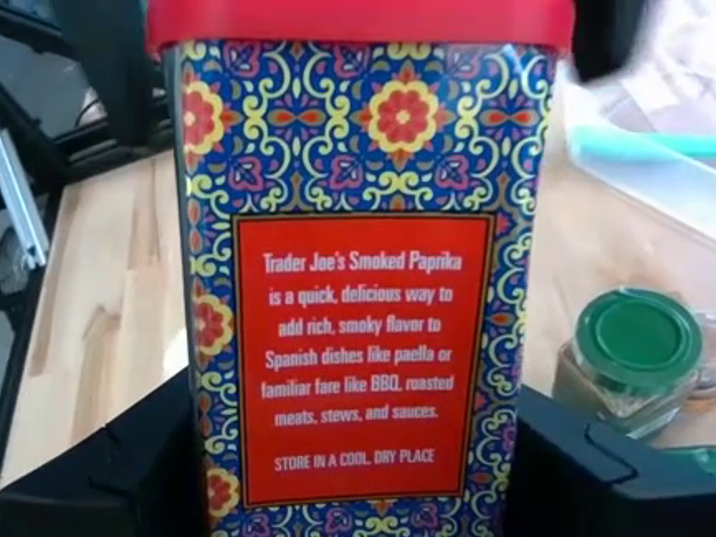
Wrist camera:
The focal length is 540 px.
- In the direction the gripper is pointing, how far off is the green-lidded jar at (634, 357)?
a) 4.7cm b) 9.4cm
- b) 9.4cm
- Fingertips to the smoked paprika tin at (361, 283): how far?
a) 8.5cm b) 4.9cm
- b) 4.9cm
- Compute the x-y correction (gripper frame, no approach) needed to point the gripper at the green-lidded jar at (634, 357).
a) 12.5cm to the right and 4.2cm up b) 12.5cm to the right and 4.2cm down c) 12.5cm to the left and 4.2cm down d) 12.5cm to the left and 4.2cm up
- b) 12.5cm to the right and 4.2cm down
